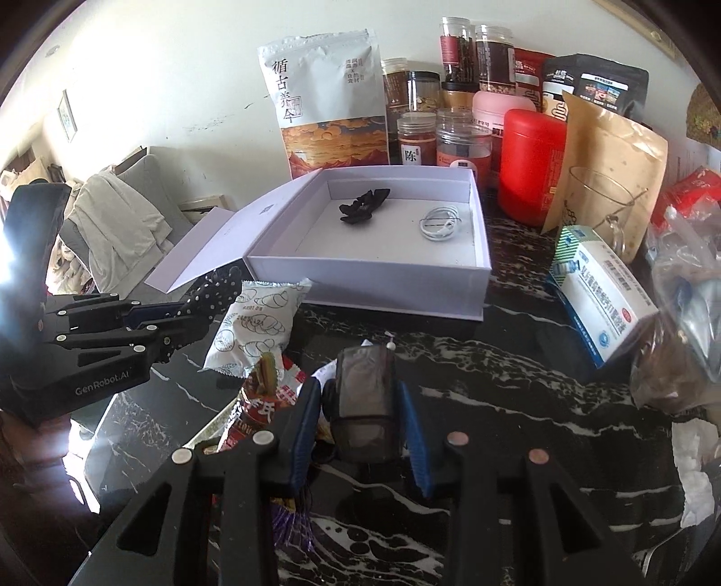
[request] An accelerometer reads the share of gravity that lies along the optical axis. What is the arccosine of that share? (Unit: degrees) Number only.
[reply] 45
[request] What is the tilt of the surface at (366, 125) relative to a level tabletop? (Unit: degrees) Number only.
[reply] 88
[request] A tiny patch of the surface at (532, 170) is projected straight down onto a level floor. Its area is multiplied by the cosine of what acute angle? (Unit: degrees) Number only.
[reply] 89
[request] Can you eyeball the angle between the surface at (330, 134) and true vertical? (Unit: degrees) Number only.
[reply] 5
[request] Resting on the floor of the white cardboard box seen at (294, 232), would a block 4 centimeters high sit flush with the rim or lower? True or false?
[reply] true
